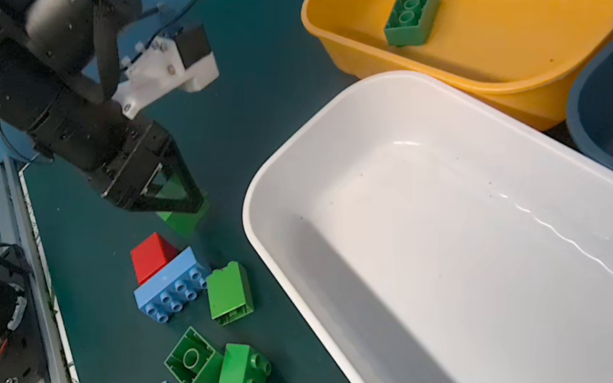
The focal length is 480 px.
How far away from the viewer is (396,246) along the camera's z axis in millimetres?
365

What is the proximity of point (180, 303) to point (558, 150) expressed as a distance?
0.945ft

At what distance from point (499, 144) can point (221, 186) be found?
0.821ft

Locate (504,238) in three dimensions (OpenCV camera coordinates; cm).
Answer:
(12.2, 2.8, 34.0)

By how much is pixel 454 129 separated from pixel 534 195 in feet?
0.207

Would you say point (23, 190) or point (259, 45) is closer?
point (259, 45)

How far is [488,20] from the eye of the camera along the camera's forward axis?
44.2 cm

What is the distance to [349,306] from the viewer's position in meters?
0.353

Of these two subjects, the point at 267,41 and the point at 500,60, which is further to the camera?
the point at 267,41

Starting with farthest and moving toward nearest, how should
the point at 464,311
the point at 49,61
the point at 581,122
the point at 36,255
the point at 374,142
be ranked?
the point at 36,255, the point at 374,142, the point at 464,311, the point at 581,122, the point at 49,61

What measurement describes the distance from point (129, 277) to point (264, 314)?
0.164m

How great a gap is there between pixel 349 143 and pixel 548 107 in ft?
0.428

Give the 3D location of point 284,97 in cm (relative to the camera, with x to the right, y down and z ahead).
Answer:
(-2.6, -9.1, 50.2)

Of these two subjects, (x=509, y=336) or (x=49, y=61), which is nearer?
(x=49, y=61)

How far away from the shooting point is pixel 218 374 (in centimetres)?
33.6

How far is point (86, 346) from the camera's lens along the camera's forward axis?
0.431 m

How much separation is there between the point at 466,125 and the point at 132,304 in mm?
317

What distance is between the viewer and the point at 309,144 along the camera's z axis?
0.379 m

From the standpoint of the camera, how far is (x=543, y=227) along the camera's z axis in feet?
1.099

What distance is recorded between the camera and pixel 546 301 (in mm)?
312

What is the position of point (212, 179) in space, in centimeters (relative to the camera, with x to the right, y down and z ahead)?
(-9.8, -1.2, 48.3)

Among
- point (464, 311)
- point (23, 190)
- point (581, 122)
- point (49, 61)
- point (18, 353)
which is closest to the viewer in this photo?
point (49, 61)

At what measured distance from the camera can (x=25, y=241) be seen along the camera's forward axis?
56.1 centimetres
